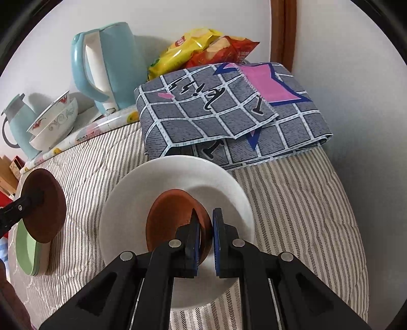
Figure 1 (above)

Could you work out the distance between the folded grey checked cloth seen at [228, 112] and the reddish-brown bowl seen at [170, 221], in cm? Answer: About 15.4 cm apart.
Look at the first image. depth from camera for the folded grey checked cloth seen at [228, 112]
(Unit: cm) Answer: The camera is 19.6 cm from the folded grey checked cloth seen at [228, 112].
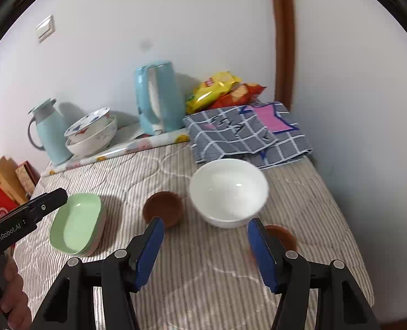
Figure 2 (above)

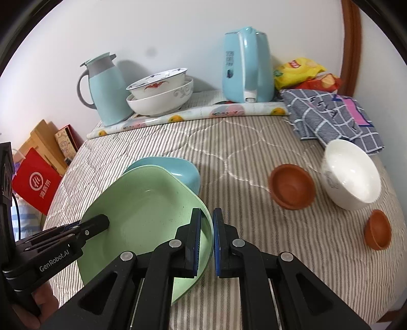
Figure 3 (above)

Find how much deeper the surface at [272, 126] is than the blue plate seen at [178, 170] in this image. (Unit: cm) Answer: The surface at [272, 126] sits 8.3 cm further back.
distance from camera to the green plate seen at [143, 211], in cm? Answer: Looks like 16.1 cm.
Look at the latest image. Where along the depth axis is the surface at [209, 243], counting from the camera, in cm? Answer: The surface at [209, 243] sits about 11.0 cm away.
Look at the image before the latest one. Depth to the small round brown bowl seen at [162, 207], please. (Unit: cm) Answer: That's 29.1 cm.
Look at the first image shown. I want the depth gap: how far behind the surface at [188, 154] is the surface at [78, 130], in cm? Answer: by 6.3 cm
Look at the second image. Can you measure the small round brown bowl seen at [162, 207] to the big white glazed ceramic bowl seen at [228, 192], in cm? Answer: Roughly 12.0 cm.
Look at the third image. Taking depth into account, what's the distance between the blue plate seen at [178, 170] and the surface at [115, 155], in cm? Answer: Somewhere around 20.5 cm.
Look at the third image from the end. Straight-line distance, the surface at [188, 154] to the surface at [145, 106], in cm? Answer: ~8.5 cm
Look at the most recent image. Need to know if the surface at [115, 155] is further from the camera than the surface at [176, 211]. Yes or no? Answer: Yes.
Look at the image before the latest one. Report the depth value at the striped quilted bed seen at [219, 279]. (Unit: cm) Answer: 20.5 cm, roughly.
